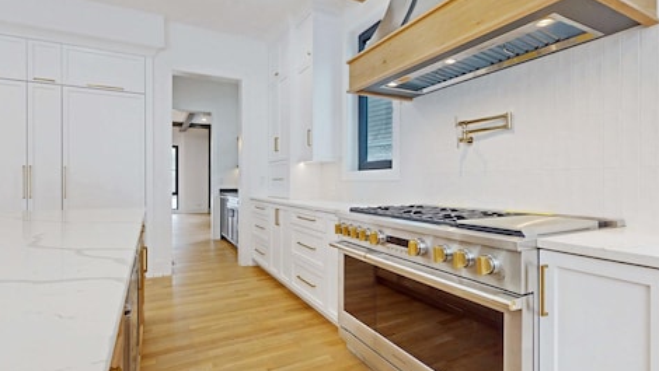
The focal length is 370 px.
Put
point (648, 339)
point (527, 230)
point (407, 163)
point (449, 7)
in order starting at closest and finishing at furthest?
point (648, 339) → point (527, 230) → point (449, 7) → point (407, 163)

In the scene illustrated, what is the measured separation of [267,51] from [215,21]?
2.39ft

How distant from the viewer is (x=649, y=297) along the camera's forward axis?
94 centimetres

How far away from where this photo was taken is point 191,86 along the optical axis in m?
5.74

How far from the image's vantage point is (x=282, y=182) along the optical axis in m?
4.13

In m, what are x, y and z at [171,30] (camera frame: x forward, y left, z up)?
(3.85, 1.68, 1.66)

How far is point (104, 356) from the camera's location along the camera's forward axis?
41 cm

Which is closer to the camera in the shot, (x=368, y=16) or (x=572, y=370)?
(x=572, y=370)

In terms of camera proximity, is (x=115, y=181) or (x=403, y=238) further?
(x=115, y=181)

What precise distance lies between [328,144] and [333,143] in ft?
0.15

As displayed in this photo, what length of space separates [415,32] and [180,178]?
1051cm

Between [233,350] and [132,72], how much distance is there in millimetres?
2991

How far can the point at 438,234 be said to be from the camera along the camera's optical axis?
1449mm

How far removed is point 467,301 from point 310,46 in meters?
2.64

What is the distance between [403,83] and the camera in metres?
2.11

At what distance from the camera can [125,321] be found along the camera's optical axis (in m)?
1.01

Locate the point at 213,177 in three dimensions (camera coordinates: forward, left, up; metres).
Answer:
(6.34, 2.02, 0.15)

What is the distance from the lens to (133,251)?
3.31 ft

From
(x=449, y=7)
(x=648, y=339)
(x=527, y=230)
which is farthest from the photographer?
(x=449, y=7)

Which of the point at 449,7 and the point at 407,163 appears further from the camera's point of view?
the point at 407,163

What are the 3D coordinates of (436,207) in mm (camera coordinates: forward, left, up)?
(2123, -619, -128)

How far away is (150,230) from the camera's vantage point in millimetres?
3823

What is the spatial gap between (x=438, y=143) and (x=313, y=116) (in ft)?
4.36
